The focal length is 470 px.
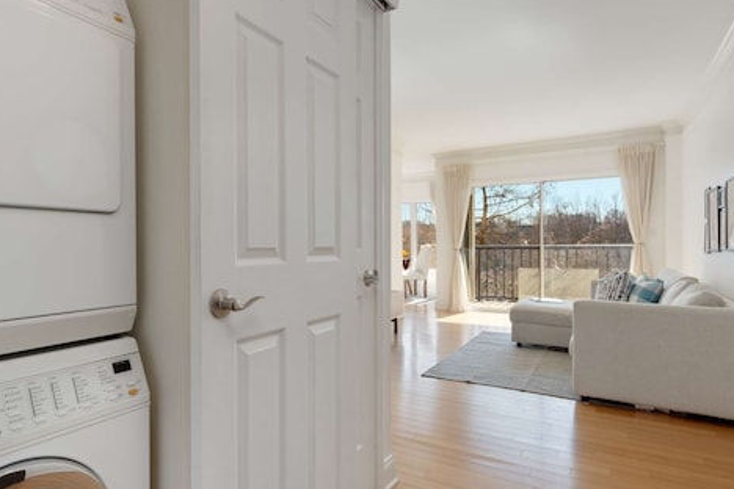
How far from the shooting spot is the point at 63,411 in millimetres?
874

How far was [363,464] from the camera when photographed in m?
1.95

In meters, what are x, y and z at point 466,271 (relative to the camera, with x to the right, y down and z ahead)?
(1.57, 0.45, 7.85)

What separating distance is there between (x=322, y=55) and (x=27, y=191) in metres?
0.94

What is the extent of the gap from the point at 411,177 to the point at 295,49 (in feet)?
27.0

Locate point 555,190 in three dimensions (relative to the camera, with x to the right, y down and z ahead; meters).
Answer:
(2.75, -0.80, 7.35)

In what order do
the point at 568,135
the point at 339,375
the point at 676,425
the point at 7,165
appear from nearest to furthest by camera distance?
the point at 7,165, the point at 339,375, the point at 676,425, the point at 568,135

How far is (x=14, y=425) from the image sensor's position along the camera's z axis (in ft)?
2.62

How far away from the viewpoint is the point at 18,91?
846mm

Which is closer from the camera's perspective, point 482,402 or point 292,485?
point 292,485

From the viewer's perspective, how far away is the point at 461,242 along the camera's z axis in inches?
303

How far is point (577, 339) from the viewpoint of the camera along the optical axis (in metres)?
3.41

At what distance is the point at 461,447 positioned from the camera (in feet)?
8.39

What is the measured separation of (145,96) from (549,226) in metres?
7.09

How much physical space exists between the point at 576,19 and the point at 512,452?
9.08 ft

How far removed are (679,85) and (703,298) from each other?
8.40 ft

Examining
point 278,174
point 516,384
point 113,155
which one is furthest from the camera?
point 516,384

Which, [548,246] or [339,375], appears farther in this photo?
[548,246]

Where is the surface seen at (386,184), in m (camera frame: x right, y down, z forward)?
(0.08, -0.26, 2.07)

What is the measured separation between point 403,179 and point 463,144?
8.10ft

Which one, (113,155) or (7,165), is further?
(113,155)

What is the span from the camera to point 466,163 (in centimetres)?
763

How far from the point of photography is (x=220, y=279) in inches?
42.6
